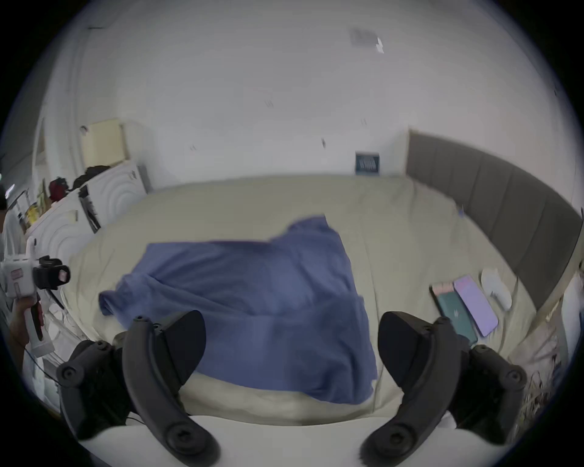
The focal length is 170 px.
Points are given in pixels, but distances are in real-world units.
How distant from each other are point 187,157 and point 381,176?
1.455 meters

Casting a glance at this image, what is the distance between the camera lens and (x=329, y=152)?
3.488 feet

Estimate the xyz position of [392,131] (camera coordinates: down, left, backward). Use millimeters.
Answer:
(-700, -688, -913)

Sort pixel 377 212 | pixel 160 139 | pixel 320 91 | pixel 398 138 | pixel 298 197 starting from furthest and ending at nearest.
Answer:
pixel 160 139, pixel 398 138, pixel 320 91, pixel 298 197, pixel 377 212

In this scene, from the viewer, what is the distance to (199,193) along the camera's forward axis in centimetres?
95.8

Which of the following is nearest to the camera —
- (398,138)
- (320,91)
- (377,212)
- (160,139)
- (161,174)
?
(377,212)

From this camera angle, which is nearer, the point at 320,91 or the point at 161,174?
the point at 320,91

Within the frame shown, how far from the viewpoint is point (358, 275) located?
0.359 metres

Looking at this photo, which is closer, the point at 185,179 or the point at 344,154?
the point at 344,154

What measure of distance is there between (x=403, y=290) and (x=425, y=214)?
0.382 meters

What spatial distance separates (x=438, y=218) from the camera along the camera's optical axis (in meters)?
0.480

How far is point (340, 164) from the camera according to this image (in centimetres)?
109.9

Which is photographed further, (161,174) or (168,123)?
(161,174)

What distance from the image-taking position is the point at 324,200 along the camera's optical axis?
684 millimetres

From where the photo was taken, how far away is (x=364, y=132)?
0.957 metres

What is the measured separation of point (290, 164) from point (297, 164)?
0.048m

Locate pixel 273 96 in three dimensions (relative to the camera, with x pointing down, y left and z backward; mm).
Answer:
(-886, 119, -879)

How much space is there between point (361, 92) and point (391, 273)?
1118mm

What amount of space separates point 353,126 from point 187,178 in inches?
52.65

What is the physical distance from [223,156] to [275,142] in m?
0.400

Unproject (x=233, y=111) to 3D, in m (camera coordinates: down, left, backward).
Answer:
(-0.837, 0.400, -0.942)

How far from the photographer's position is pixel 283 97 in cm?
88.3

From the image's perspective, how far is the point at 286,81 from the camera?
818 millimetres
